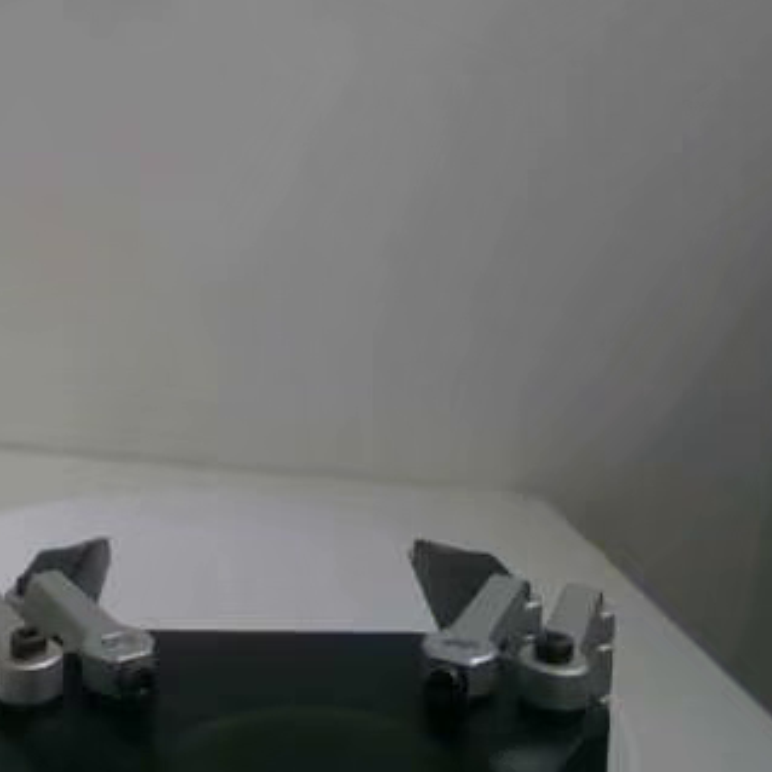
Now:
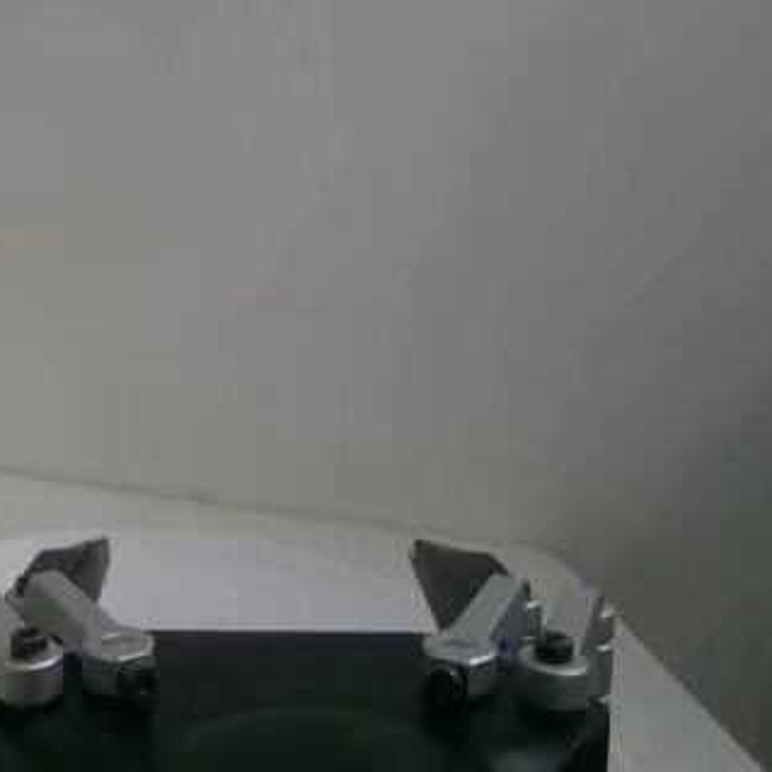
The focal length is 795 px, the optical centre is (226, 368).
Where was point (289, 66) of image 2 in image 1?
[261, 35]
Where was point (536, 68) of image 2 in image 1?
[504, 27]
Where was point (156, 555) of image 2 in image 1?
[156, 520]
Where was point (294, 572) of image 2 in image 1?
[289, 529]
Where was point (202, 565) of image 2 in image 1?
[200, 527]
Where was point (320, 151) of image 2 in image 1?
[296, 118]
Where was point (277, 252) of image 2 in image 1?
[258, 221]
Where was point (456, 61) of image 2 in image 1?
[425, 23]
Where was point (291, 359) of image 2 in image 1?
[277, 324]
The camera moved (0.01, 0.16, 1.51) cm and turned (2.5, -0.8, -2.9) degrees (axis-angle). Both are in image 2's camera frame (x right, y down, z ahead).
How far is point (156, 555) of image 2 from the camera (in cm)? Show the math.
In image 1: (156, 520)
Lens distortion: small
Corrected for the turn = (156, 520) rotated by (-2.5, 0.8, 2.9) degrees = (158, 553)
Disparity in x = 158 - 156 = 2 px, too small to triangulate
Depth ≈ 43.2 cm
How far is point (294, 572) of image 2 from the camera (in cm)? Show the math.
In image 1: (289, 529)
Lens distortion: small
Corrected for the turn = (289, 529) rotated by (-2.5, 0.8, 2.9) degrees = (292, 569)
Disparity in y = 569 - 572 = -3 px, too small to triangulate
Depth ≈ 43.5 cm
